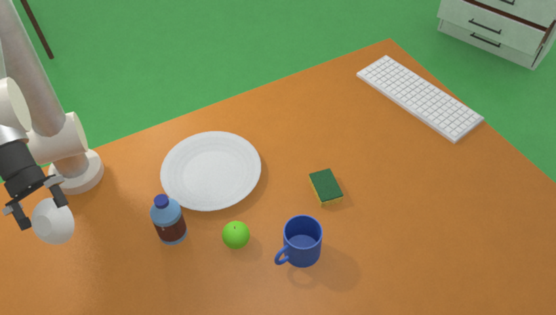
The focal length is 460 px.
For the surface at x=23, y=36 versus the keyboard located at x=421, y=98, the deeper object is the keyboard located at x=421, y=98.
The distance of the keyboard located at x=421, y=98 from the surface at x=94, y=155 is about 89.9 centimeters.
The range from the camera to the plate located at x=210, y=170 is 117.7 centimeters.
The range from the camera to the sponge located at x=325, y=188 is 110.7 centimeters.
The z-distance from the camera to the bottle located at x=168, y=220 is 97.7 centimeters.
